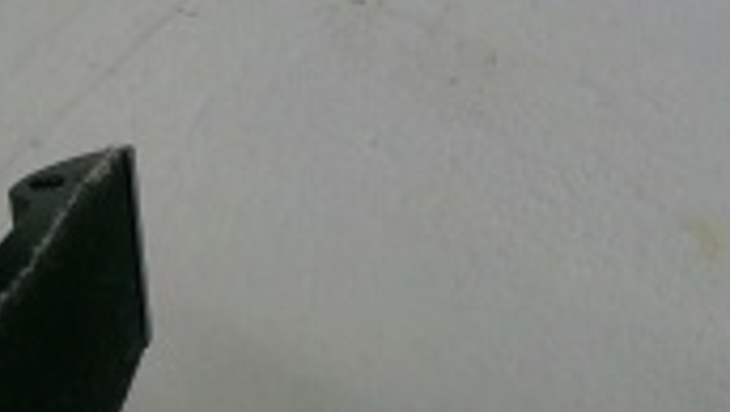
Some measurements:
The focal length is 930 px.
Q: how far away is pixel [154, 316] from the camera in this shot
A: 17 centimeters.
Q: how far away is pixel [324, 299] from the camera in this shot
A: 17 centimeters.
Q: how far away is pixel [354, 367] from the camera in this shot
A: 16 centimeters.
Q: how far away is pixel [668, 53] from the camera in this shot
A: 20 centimeters.
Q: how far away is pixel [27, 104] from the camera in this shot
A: 20 centimeters.
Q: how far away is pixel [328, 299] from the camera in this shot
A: 17 centimeters.
